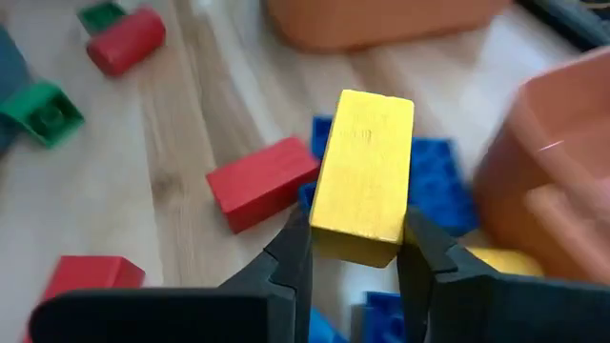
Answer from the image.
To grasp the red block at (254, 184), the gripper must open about 1.5 inches.
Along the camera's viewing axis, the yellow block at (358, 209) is 3.8 inches out.
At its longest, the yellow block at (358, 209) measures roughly 2.5 inches.
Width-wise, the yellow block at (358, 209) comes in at 1.1 inches.
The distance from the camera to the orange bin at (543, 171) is 5.2 inches.
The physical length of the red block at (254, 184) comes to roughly 2.4 inches.
